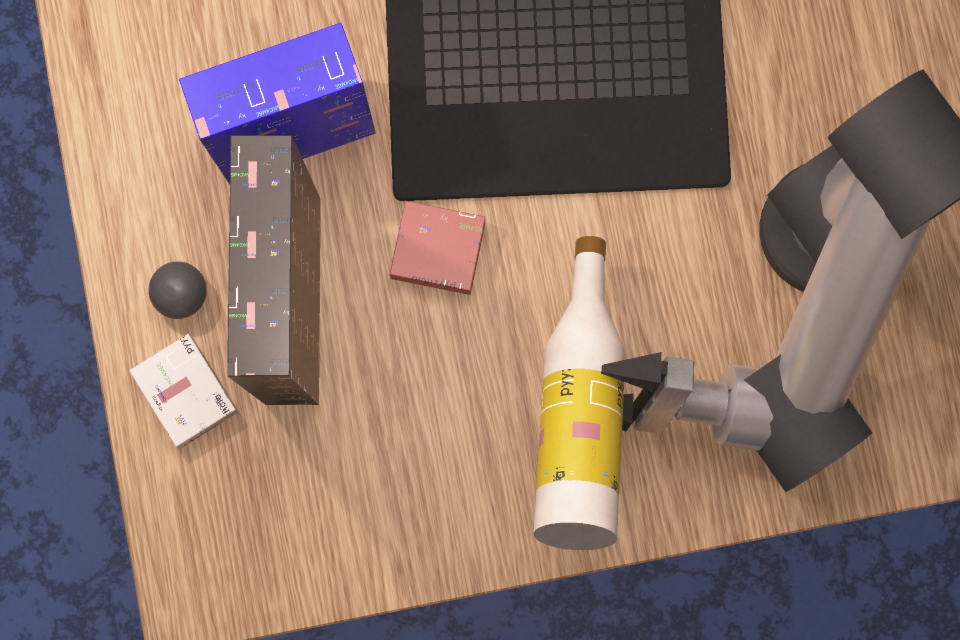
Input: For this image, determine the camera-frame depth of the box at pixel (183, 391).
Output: about 6.2 feet
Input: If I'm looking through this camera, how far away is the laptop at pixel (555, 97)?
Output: about 6.3 feet
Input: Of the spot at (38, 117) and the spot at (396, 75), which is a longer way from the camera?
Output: the spot at (38, 117)
